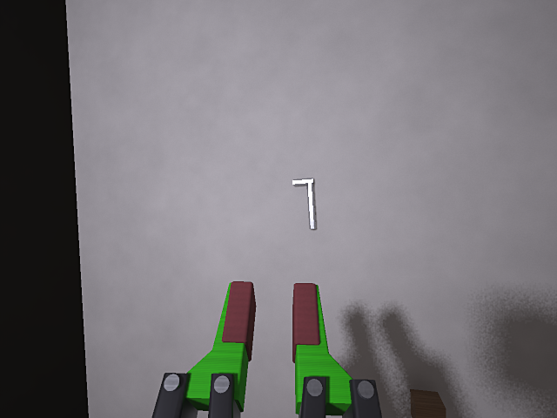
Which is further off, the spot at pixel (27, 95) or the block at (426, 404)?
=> the spot at pixel (27, 95)
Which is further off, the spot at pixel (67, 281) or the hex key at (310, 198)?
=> the spot at pixel (67, 281)
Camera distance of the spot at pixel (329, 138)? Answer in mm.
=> 274 millimetres
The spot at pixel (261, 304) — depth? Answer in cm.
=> 28.7 centimetres
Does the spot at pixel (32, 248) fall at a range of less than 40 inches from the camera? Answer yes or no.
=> yes
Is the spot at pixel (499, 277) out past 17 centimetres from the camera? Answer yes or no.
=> yes
